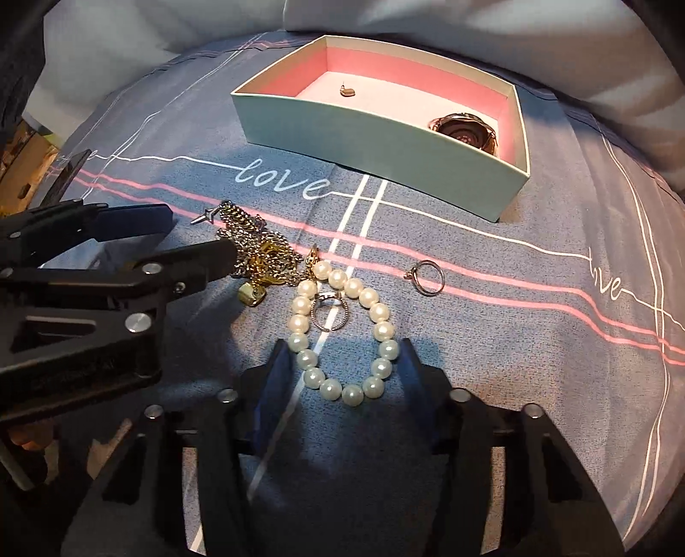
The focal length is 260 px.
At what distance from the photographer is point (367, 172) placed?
0.168m

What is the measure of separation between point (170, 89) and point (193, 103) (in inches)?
5.23

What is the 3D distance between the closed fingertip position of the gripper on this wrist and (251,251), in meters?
0.072

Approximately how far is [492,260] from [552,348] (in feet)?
0.208

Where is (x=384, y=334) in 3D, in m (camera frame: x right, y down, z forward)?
(0.020, 0.027, 0.120)

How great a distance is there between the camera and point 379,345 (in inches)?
4.70

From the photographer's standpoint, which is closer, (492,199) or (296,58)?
(492,199)

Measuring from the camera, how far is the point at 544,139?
0.185 meters

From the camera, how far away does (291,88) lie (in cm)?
19.4

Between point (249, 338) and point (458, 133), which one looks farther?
point (458, 133)

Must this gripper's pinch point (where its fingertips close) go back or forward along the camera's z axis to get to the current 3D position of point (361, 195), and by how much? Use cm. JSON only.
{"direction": "forward", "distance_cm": 3.0}

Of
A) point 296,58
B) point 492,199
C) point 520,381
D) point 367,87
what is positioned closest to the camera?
point 520,381

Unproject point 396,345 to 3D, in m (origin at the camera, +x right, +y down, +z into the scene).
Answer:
(0.025, 0.031, 0.116)

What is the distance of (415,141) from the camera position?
0.127 meters

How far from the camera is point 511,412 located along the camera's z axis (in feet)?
0.218

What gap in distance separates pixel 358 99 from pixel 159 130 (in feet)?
0.730

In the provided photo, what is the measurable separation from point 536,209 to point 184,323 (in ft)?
0.787

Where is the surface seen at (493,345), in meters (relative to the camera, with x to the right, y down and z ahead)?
(0.076, 0.034, 0.113)

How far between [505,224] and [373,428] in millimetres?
145

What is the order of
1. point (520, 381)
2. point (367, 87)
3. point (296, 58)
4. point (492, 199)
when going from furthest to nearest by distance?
point (367, 87)
point (296, 58)
point (492, 199)
point (520, 381)

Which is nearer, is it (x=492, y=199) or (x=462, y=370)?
(x=462, y=370)

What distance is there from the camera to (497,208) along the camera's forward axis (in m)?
0.138

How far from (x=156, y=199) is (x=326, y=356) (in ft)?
0.560

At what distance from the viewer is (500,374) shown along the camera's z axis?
10.5 cm

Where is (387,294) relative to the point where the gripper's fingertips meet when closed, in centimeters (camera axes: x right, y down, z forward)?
(2.2, -2.8, 0.2)

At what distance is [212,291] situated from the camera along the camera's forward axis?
13.0 centimetres

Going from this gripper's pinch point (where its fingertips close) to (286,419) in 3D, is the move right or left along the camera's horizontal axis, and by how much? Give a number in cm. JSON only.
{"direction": "left", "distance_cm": 2.6}
